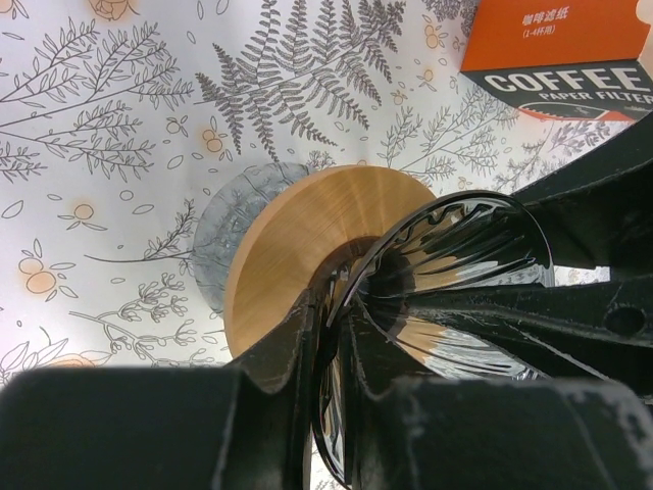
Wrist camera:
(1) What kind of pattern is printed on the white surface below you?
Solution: Leafy branches and ferns
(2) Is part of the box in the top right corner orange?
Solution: Yes, it's partly orange.
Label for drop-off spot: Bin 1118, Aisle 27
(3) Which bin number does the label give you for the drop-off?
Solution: The label gives bin number 1118.
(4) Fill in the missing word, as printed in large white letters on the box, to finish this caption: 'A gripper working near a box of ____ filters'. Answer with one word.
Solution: Coffee
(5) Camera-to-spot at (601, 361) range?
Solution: 129mm.
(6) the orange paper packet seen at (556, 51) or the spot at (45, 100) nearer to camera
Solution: The spot at (45, 100).
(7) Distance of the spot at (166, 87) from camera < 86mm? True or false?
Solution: False.
